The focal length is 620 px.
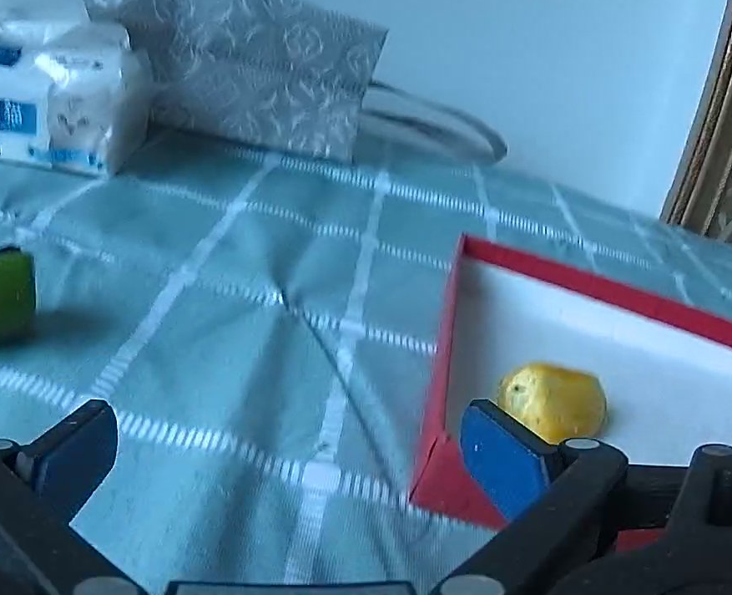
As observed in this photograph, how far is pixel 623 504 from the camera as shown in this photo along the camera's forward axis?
9.2cm

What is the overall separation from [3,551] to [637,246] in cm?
58.1

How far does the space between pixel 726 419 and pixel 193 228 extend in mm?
333

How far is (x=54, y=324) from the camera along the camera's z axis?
244 mm

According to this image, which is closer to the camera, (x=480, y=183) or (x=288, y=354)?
(x=288, y=354)

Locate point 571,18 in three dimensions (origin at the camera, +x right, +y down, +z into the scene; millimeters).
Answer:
(263, -337, 690)

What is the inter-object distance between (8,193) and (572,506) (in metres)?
0.35

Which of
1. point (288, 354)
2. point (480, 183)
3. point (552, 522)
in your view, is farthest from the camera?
point (480, 183)

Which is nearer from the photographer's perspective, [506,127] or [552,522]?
[552,522]

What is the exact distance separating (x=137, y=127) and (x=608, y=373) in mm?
355

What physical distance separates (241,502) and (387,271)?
0.667ft

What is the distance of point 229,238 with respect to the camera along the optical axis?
350 millimetres

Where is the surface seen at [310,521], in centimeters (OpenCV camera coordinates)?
(-1.7, 7.4, 19.8)

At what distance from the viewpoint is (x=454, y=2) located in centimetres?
69.3

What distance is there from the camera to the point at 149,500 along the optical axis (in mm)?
185

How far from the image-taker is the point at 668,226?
66.8cm

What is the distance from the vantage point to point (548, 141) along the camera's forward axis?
762 mm

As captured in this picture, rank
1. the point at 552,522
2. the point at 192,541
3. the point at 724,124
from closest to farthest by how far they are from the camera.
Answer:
the point at 552,522
the point at 192,541
the point at 724,124

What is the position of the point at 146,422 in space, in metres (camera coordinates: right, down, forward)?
(-0.079, 0.046, 0.215)

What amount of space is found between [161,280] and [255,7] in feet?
0.90

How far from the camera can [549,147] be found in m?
0.77

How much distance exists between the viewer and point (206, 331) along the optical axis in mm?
270

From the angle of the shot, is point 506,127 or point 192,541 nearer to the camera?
point 192,541
